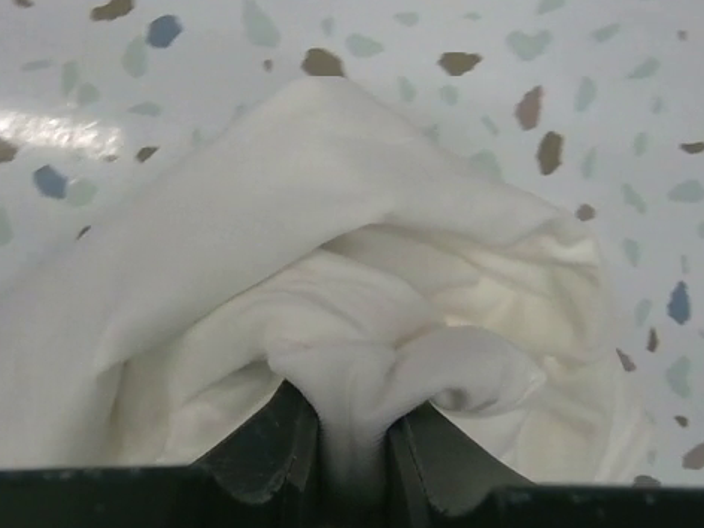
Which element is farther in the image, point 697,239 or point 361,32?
point 697,239

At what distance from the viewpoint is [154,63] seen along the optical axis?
259 mm

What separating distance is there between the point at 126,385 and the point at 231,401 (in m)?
0.06

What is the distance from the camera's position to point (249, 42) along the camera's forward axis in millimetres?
263

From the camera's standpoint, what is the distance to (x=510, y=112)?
0.28m

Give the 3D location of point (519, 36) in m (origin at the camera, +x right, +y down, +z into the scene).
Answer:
(0.078, -0.105, 0.276)

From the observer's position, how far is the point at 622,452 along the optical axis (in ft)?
0.93

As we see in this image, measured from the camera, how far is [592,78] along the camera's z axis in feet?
0.92

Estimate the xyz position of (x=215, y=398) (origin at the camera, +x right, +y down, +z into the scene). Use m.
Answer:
(-0.036, 0.036, 0.153)

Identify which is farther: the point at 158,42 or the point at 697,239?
the point at 697,239

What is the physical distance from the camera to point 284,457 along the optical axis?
3.21 inches

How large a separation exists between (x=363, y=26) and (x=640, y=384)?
221 mm

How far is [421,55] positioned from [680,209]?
0.15 m

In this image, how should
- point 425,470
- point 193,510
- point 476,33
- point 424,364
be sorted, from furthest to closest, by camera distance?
1. point 476,33
2. point 424,364
3. point 425,470
4. point 193,510

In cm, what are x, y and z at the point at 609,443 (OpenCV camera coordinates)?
(12.5, 8.7, 27.7)

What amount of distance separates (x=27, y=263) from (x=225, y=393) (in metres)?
0.15

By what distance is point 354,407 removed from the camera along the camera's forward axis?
4.11 inches

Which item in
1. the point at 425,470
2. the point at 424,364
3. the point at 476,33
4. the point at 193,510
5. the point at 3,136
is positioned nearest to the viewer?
the point at 193,510

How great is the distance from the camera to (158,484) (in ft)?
0.11

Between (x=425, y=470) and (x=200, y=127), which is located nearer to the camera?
(x=425, y=470)

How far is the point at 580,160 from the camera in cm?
28.3

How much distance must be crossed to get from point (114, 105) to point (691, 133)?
27.1 centimetres
